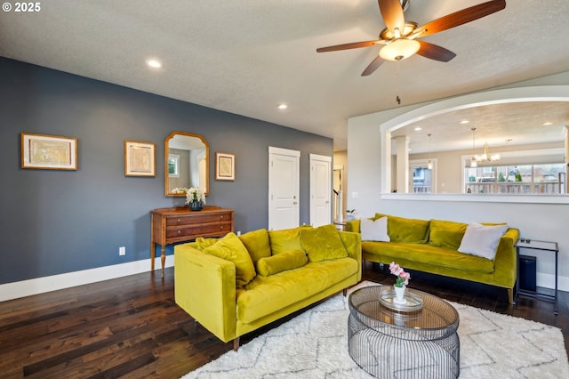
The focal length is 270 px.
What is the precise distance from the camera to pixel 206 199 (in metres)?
4.63

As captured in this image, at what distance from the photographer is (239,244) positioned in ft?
7.89

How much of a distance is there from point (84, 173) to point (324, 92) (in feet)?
11.0

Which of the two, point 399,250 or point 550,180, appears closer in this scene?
point 399,250

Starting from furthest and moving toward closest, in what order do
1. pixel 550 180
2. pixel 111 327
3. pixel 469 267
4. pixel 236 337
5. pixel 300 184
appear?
pixel 550 180, pixel 300 184, pixel 469 267, pixel 111 327, pixel 236 337

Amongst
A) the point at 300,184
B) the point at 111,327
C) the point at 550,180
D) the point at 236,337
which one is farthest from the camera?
the point at 550,180

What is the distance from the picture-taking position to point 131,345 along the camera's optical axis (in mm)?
2068

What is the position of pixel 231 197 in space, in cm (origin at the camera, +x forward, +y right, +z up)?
(502, -99, -16)

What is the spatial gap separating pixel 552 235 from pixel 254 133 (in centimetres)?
476

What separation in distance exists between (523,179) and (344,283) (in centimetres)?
900

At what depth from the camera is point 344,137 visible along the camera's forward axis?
7121mm

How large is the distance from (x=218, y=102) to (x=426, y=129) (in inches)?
185

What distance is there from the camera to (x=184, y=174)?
4309 mm

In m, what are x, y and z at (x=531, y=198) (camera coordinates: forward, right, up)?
(3.44, 3.17, -0.12)

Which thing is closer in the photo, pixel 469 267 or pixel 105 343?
pixel 105 343

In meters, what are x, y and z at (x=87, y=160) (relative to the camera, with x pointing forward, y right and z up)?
(3.41, -2.52, 0.37)

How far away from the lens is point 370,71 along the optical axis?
253 cm

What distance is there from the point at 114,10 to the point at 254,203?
12.4 ft

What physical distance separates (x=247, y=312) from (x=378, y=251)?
92.5 inches

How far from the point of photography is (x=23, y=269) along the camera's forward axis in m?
2.99

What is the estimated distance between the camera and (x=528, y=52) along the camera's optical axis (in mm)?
2709

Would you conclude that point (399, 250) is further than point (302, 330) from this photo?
Yes

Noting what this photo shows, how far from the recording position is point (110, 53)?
2.78 m
